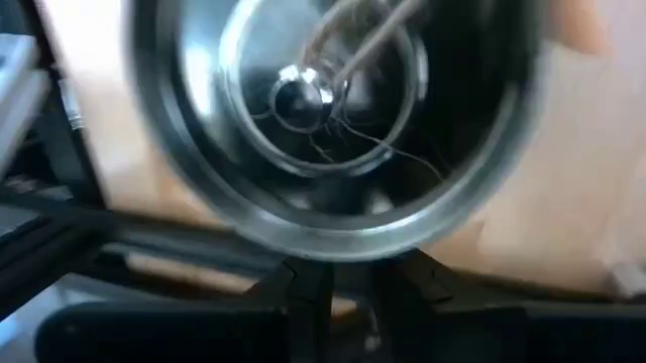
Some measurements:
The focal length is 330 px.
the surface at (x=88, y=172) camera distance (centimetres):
22.3
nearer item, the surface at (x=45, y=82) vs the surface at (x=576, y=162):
surface at (x=576, y=162)
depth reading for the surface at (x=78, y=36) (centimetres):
17.9
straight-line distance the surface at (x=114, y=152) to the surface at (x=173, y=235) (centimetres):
6.6
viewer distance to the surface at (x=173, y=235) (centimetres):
21.2
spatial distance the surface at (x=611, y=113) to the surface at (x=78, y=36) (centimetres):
25.9
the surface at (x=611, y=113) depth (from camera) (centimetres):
12.7
